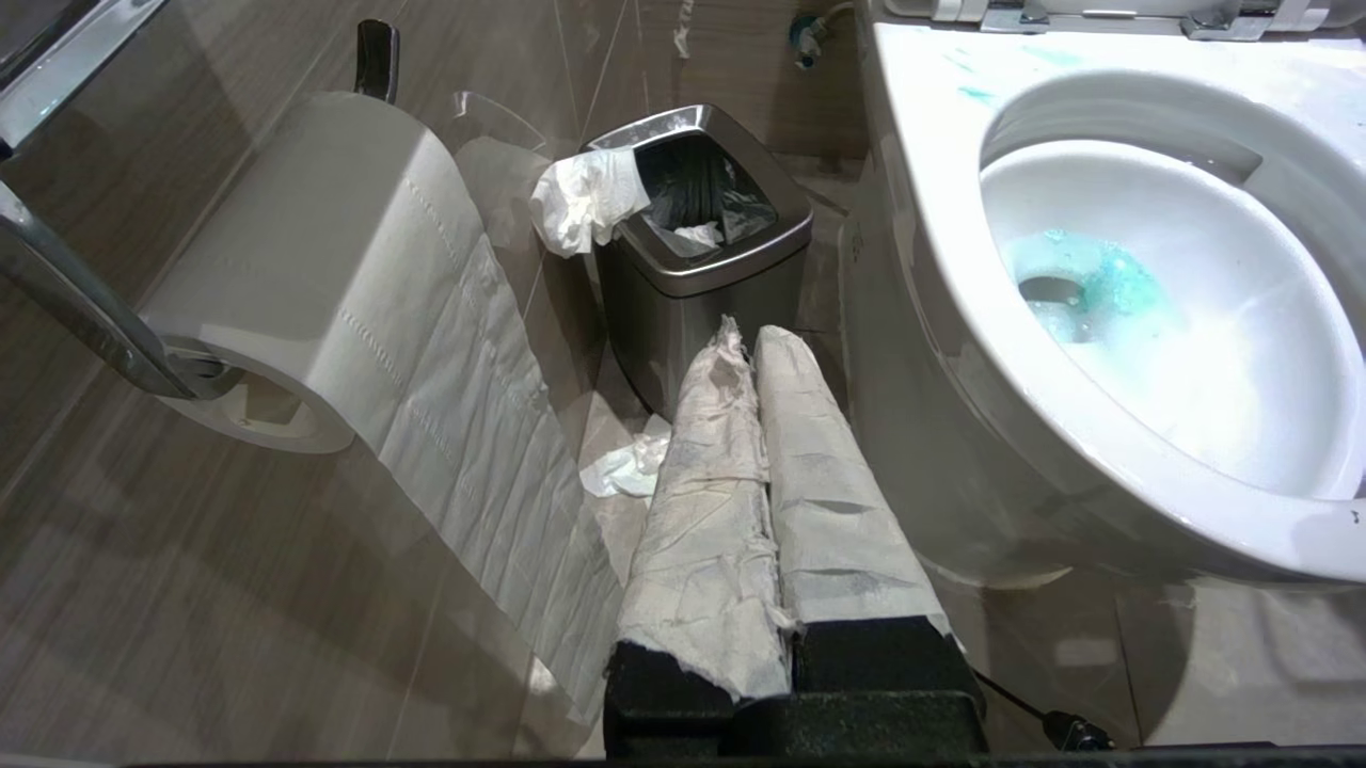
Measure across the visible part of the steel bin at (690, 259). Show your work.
Real size ≈ 21.6 cm
Opposite edges: (598, 274), (809, 242)
Apparent size = √((809 − 598)² + (274 − 242)²) = 213 px
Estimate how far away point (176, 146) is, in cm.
24.5
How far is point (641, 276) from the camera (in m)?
0.653
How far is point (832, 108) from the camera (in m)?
1.096
